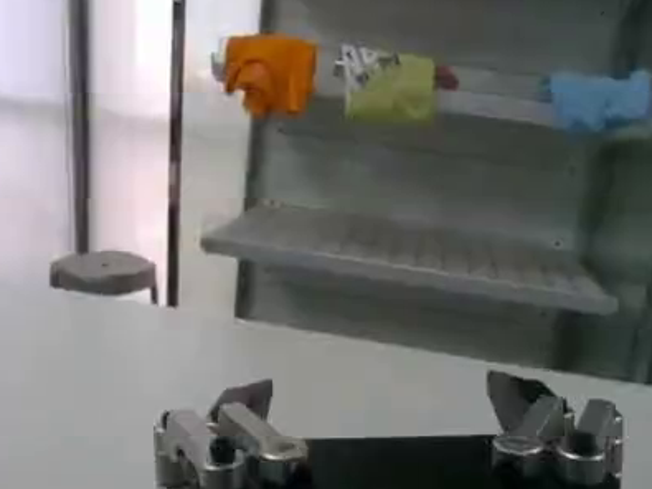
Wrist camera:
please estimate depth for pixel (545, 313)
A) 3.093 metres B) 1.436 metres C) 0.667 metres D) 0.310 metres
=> B
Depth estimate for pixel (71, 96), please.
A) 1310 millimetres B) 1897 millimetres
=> B
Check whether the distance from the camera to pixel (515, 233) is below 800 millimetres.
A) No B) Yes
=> A
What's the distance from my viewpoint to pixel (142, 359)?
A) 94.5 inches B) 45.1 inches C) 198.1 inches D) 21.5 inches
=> D
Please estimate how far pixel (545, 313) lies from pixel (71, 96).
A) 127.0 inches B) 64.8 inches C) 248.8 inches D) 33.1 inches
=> B
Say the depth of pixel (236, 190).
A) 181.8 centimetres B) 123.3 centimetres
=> A
